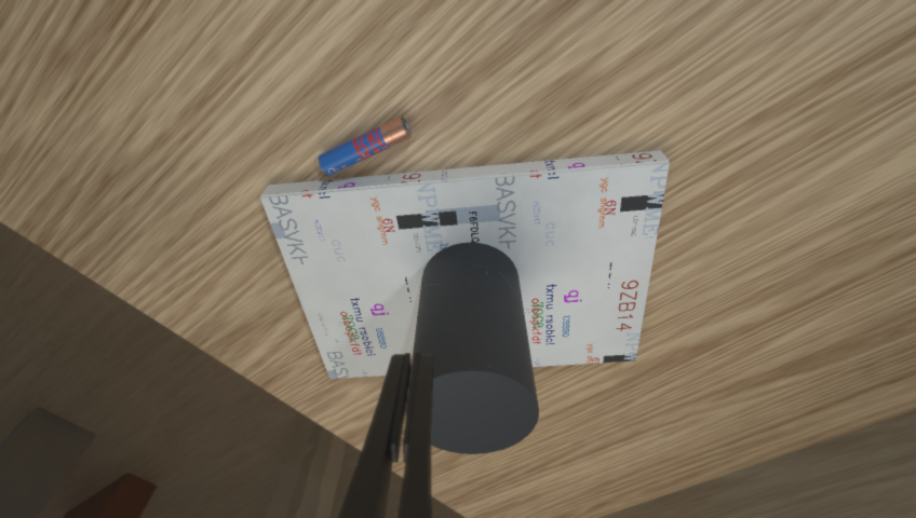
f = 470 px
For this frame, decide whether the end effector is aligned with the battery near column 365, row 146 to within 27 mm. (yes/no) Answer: No
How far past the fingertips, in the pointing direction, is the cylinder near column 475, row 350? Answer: 54 mm
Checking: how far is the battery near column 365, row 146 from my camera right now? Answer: 210 mm
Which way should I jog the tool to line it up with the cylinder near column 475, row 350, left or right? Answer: Right
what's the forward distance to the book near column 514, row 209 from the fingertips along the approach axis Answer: 124 mm
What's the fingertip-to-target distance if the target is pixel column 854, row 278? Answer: 277 mm
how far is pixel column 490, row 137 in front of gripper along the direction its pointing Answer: 130 mm
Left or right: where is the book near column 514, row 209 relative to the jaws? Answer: Right
